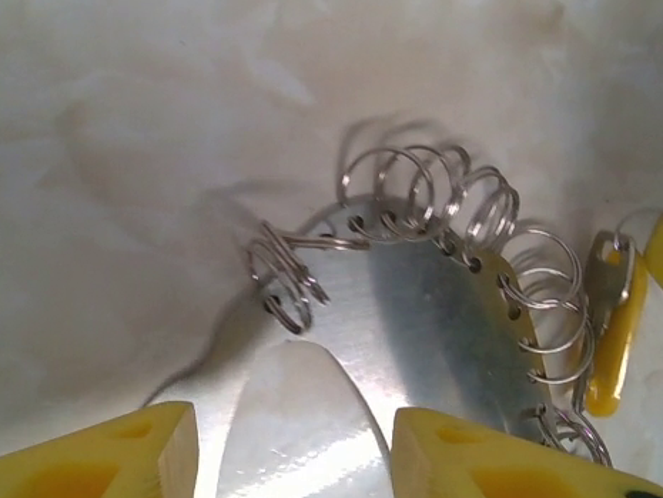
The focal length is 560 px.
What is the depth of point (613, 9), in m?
0.17
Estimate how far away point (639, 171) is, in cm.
17.5
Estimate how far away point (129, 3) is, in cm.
12.0
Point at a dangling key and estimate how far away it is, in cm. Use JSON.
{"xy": [616, 268], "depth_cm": 16.3}
